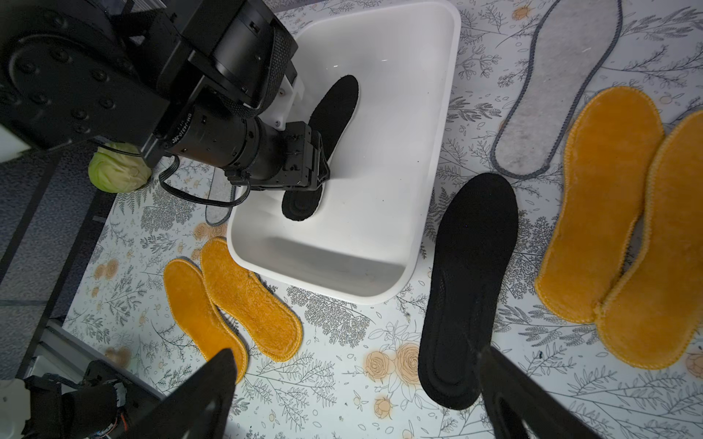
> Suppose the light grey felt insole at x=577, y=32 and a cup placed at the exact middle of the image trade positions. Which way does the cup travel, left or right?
Right
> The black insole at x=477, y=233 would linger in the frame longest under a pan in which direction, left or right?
Right
